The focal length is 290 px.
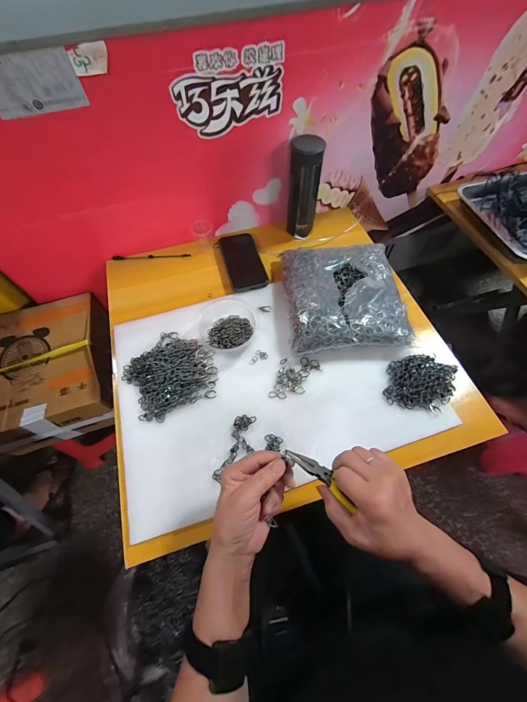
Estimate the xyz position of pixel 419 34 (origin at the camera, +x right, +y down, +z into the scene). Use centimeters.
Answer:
(27.0, -54.7, 50.1)

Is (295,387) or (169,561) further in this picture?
(169,561)

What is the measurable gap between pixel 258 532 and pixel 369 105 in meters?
0.76

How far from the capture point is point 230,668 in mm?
289

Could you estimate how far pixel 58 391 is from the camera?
0.64m

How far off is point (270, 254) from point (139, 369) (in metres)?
0.38

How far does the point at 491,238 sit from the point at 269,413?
0.64 meters

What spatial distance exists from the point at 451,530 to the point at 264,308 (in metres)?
0.86

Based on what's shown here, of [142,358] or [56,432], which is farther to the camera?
[56,432]

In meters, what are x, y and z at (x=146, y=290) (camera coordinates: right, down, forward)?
(-0.258, -0.133, 0.641)

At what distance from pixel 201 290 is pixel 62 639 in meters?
1.02

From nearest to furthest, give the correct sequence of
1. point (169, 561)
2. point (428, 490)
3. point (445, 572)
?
point (445, 572)
point (169, 561)
point (428, 490)

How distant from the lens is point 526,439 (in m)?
0.77

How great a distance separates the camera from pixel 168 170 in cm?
59.9

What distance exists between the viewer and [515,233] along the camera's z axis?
0.67 meters

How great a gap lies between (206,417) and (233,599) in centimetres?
24.5

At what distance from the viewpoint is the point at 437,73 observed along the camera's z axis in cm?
55.7

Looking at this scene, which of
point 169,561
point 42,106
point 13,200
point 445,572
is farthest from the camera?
point 169,561

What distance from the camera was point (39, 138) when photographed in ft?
1.58

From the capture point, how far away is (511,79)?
601 millimetres

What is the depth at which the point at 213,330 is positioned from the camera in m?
0.56

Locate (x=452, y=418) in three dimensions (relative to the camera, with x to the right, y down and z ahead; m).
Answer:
(0.311, 0.112, 0.479)

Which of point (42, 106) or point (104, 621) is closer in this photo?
point (42, 106)
